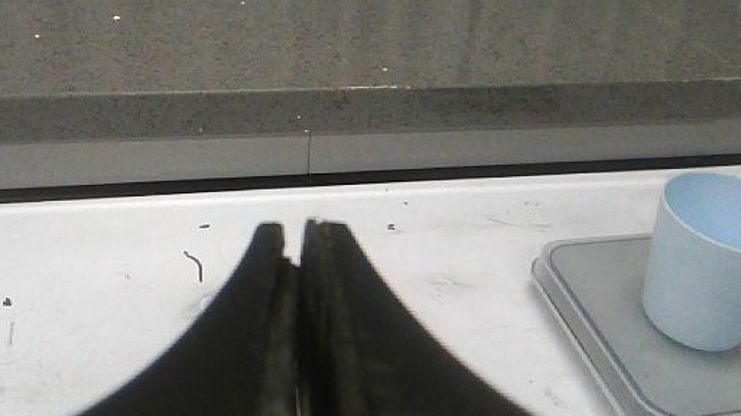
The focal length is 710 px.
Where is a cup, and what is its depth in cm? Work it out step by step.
Pixel: (704, 295)
Endpoints: (704, 172), (704, 350)
Size in the image = 350 − 172 = 178 px
Physical size ≈ 10.0 cm
Distance = focal length × physical size ÷ size in the image = 710 × 10.0 ÷ 178 = 39.9 cm
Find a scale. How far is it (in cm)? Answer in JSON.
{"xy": [691, 405], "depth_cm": 37.7}
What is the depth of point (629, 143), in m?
0.64
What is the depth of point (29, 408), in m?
0.40
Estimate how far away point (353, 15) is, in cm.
70.1
